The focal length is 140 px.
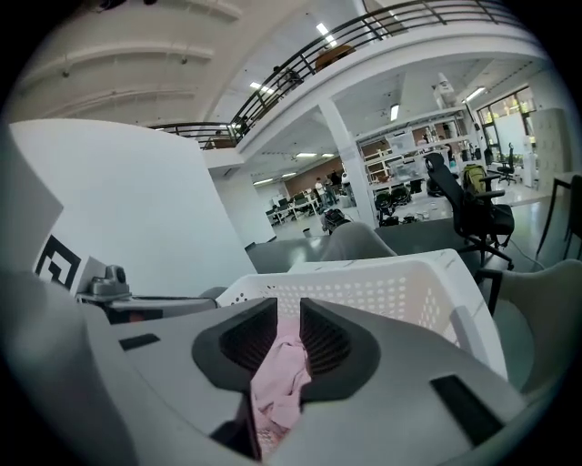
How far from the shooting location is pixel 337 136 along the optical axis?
1.907 meters

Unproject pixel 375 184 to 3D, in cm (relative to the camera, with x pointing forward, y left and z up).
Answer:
(206.2, -145.7, 79.4)

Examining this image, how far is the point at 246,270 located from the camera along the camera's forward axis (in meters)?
1.388

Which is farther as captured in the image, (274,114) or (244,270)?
(274,114)

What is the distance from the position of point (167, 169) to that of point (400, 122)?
2871 millimetres

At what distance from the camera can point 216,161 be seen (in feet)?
9.061

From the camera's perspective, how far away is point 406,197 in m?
1.797

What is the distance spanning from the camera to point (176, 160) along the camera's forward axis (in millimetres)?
964

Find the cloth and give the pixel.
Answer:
[278, 373]

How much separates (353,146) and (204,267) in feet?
8.231

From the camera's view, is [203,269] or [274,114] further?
[274,114]

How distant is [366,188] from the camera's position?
2033 mm

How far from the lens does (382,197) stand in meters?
2.072

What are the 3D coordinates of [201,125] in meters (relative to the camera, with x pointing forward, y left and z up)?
(2.612, 2.234, 2.677)

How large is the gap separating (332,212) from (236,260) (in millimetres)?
2131

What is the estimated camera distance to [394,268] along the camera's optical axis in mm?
159

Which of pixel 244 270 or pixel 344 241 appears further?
pixel 244 270

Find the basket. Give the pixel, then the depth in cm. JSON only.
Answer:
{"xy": [381, 291], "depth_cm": 17.3}

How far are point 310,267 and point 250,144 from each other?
3.364 meters
